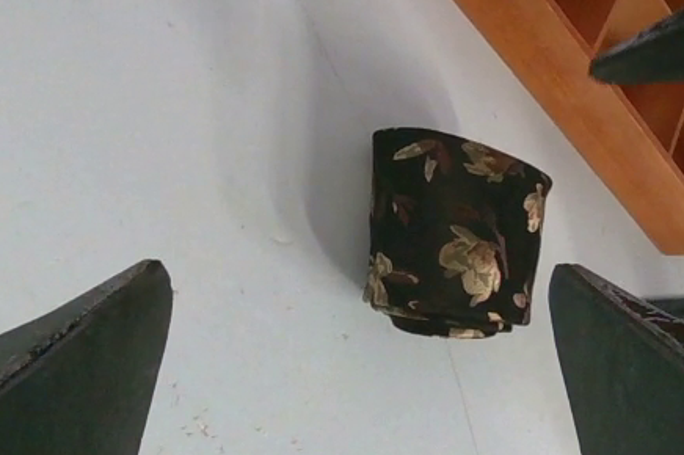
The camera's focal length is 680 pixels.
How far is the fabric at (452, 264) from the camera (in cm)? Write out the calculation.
Actual span: about 8.3 cm
Edges: (446, 336), (464, 138)
Span in pixels = sqrt((464 - 446)^2 + (336 - 138)^2) = 199 px
Depth = focal length * actual span / span in pixels = 680 * 8.3 / 199 = 28.4 cm
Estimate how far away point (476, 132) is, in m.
0.372
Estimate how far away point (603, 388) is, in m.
0.117
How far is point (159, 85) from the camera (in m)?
0.269
